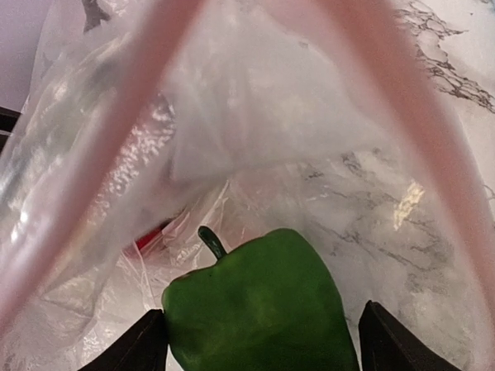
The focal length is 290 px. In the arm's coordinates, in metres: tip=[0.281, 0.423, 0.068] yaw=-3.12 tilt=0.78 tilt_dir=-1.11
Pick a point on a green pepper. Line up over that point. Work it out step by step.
Green pepper: pixel (256, 316)
Spot straight below the gripper: (264, 322)
Error right in the picture ≈ -0.001 m
Error up in the picture ≈ 0.004 m
Picture right, in the arm's axes = (cos(yaw), sin(yaw)) = (cos(-3.12), sin(-3.12)) = (-1.000, -0.022)
Picture up, in the arm's axes = (-sin(yaw), cos(yaw)) = (0.022, -1.000)
Move = error right × picture right + error up × picture up = -0.001 × (-1.000, -0.022) + 0.004 × (0.022, -1.000) = (0.001, -0.004) m
Goal = tip + move = (0.281, 0.423) + (0.001, -0.004) = (0.282, 0.419) m
Distance to move = √(0.001² + (-0.004)²) = 0.004 m
Lined up already (within 0.02 m)? 0.004 < 0.02, so yes
